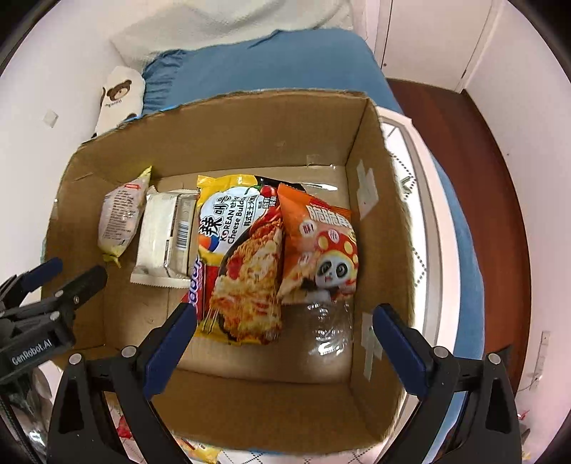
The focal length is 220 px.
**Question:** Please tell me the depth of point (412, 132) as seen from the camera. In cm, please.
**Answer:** 26.0

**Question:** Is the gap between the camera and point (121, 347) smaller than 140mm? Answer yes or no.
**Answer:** no

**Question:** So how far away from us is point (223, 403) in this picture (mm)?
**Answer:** 142

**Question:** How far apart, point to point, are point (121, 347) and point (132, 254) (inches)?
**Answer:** 5.0

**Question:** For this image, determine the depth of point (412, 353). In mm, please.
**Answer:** 67

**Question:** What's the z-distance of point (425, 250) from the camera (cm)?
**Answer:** 19.5

